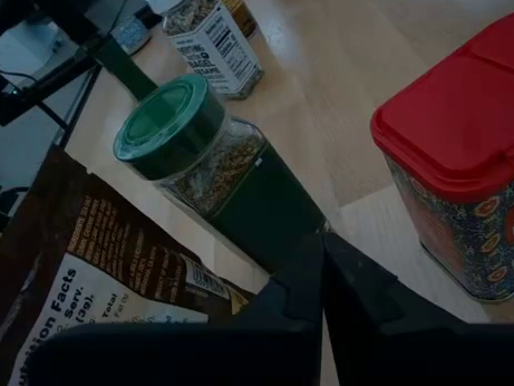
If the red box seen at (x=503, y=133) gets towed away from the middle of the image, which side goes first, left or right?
Right
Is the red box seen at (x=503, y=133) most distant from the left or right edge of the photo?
Left
